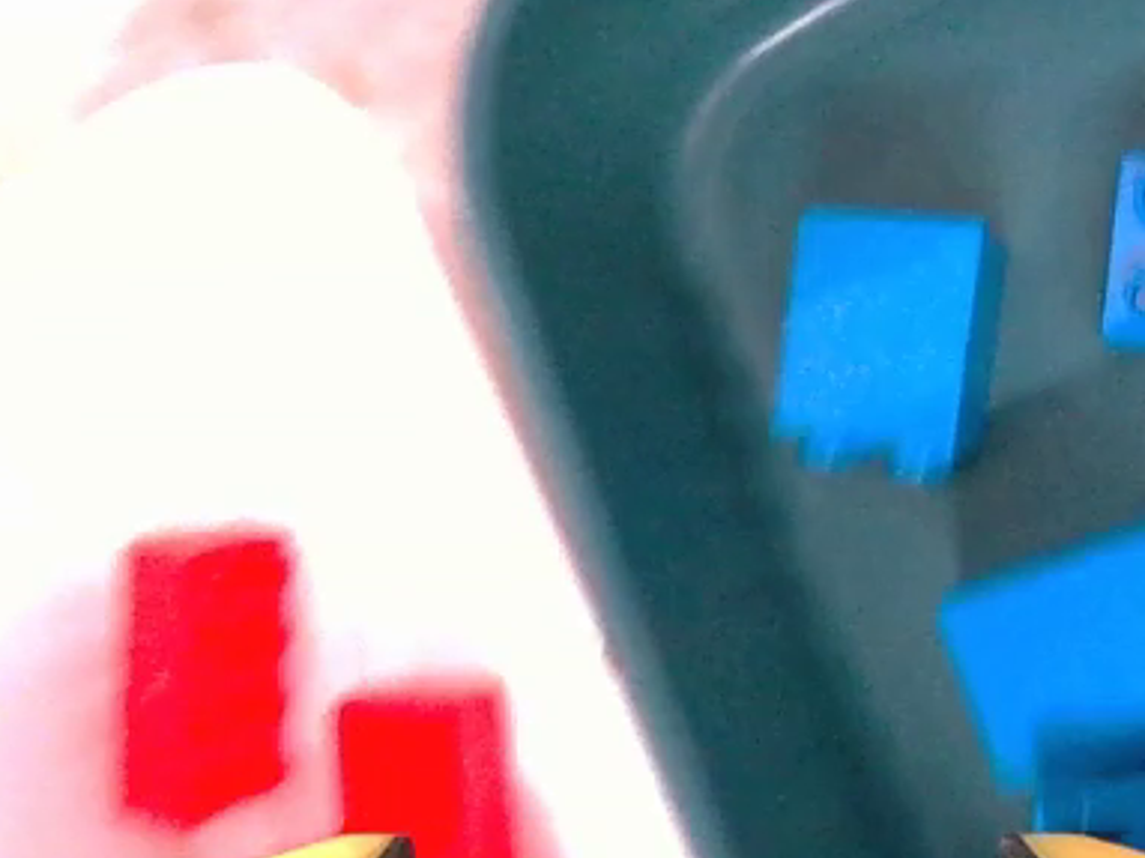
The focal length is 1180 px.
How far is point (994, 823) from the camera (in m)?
0.22
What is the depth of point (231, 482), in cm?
28.6
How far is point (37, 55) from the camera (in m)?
0.31
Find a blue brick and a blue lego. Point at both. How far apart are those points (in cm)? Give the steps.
Blue brick: at (1098, 653), depth ≈ 18.6 cm
Blue lego: at (892, 288), depth ≈ 19.6 cm
Gap in the image plane ≈ 6.7 cm
Depth gap = 19.6 − 18.6 = 1.0 cm
Total distance = √(gap in the image plane² + depth gap²) = √(6.7² + 1.0²) = 6.8 cm
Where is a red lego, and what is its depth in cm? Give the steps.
Position in the image: (207, 593)
Edge pixels: (203, 821), (209, 534)
Apparent size = √((209 − 203)² + (821 − 534)²) = 287 px
Real size ≈ 6.5 cm
Depth = focal length × real size / apparent size = 1180 × 6.5 / 287 = 26.7 cm
